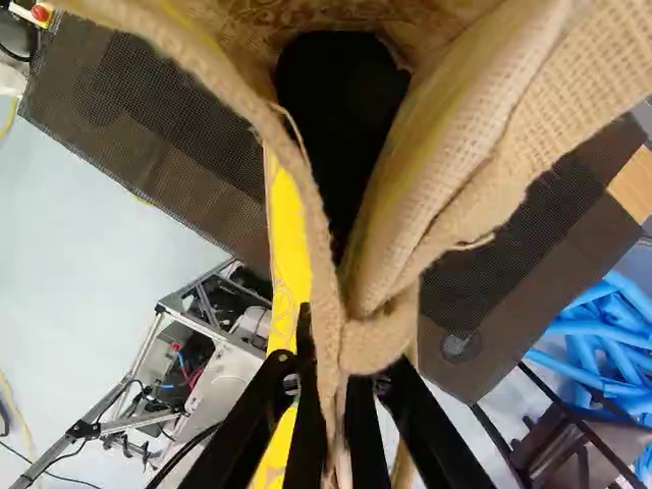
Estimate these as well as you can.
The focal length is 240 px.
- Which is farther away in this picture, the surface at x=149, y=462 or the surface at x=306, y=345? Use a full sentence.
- Of the pair the surface at x=149, y=462 and the surface at x=306, y=345, the one farther out is the surface at x=149, y=462.
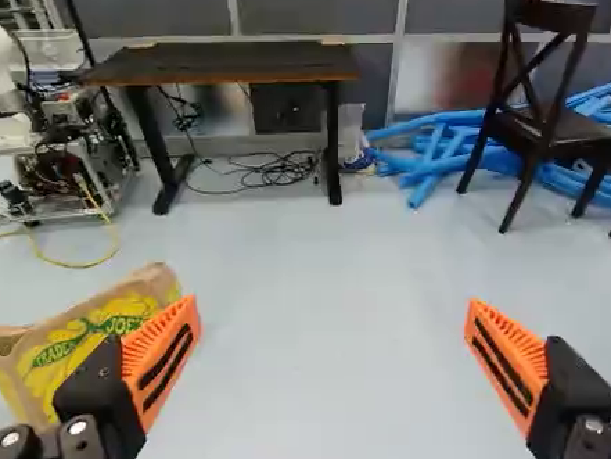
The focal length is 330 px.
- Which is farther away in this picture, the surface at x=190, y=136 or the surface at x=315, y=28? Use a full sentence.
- Of the pair the surface at x=190, y=136 and the surface at x=315, y=28, the one farther out is the surface at x=190, y=136.
